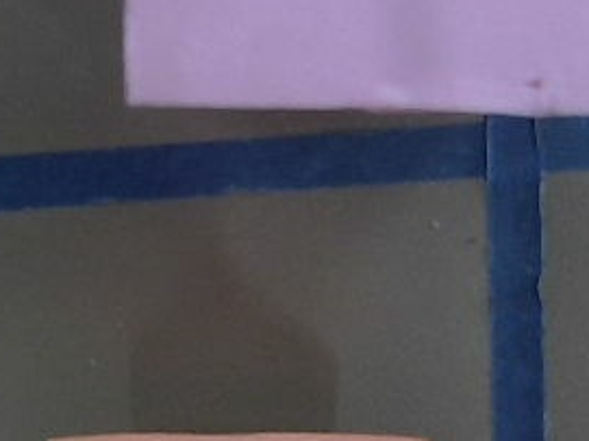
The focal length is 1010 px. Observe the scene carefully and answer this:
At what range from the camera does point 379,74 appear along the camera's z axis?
4.54 inches

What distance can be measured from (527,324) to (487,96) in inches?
3.21

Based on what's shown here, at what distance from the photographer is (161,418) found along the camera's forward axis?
0.18m

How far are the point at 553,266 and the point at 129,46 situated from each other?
10.3cm

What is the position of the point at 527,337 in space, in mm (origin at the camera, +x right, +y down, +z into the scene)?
(41, 21, 190)

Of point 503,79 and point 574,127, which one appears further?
point 574,127

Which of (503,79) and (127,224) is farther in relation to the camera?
(127,224)

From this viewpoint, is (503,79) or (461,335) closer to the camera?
(503,79)

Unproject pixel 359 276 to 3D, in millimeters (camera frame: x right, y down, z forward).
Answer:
(11, 10, 183)

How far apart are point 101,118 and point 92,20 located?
1.7 centimetres

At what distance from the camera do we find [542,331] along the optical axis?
0.19 m

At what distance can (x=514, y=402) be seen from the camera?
0.19m

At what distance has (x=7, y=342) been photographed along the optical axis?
176mm

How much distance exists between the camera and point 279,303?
7.16 inches

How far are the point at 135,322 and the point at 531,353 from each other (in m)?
0.07

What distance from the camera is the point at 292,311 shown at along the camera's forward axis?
183 millimetres

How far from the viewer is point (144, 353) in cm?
18.0

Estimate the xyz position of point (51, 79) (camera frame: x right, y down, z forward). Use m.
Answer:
(-0.041, -0.024, 0.167)

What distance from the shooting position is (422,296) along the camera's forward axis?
185mm

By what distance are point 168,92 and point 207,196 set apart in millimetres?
63

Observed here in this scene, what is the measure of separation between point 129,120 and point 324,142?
34mm
